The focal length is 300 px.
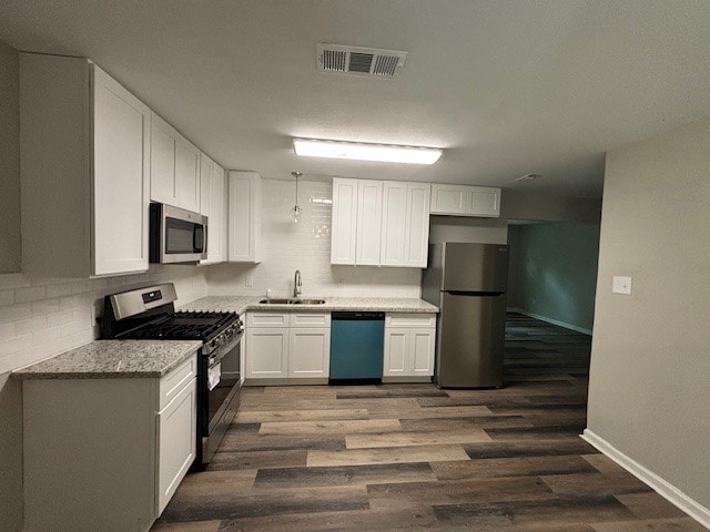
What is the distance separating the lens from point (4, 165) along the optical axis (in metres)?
1.42

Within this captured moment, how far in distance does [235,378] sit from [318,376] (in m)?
1.01

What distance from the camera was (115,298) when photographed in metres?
2.02

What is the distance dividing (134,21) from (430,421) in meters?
3.29

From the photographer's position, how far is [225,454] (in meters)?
2.24

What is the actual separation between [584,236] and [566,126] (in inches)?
221

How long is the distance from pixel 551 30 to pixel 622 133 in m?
1.44

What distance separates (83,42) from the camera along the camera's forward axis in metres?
1.34

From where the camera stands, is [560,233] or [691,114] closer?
[691,114]

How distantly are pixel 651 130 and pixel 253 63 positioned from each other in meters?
2.57

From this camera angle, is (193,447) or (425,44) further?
(193,447)

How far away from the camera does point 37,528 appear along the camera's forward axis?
152 centimetres

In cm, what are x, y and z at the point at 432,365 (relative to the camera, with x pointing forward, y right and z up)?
(355, 91, -117)

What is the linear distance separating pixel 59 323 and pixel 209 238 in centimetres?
147

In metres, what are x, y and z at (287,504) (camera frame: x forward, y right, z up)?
(1.82, -0.40, -1.44)

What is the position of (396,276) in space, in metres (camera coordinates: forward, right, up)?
(4.08, 0.56, -0.14)

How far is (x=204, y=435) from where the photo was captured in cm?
205

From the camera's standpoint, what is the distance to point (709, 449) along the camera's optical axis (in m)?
1.78

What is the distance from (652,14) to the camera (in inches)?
42.7

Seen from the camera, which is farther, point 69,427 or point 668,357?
point 668,357

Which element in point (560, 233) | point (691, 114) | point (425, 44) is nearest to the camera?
point (425, 44)

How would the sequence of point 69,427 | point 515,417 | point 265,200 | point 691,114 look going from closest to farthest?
point 69,427 → point 691,114 → point 515,417 → point 265,200

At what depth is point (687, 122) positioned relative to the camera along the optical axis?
1915 millimetres
